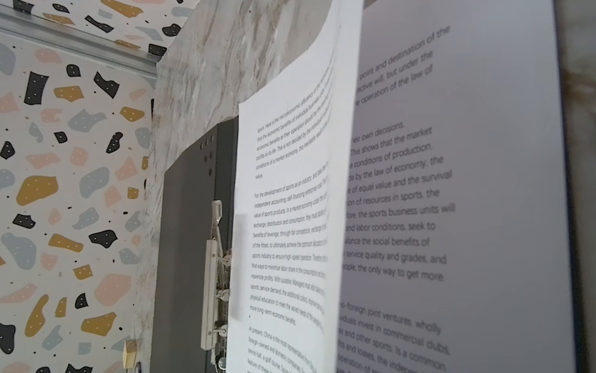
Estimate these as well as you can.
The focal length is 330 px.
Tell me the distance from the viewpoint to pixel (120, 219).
Around 67 cm
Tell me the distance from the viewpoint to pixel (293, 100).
Around 21 cm
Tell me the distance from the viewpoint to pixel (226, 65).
Around 33 cm
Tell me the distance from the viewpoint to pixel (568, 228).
Around 8 cm
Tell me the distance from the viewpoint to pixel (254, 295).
Around 22 cm
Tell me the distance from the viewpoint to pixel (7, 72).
Around 59 cm
